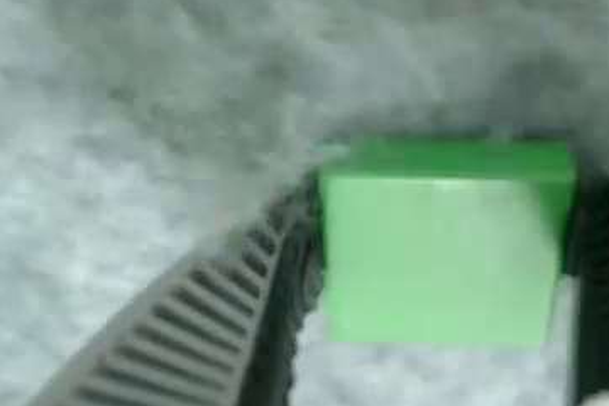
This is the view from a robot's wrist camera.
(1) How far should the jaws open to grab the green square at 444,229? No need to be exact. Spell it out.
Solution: Three centimetres
